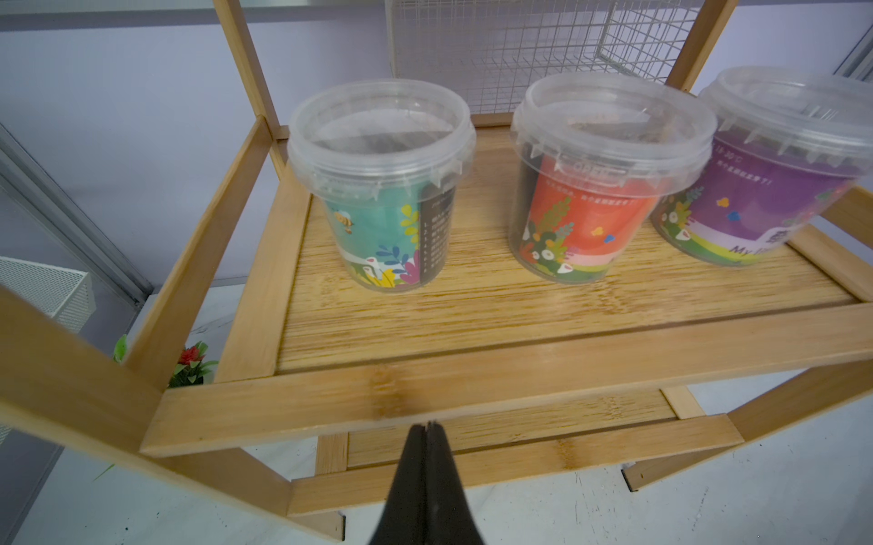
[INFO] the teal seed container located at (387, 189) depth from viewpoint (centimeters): 10
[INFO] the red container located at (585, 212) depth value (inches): 5
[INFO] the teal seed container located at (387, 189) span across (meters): 0.06
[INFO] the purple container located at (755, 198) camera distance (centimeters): 13
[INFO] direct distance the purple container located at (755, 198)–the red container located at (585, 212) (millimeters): 76
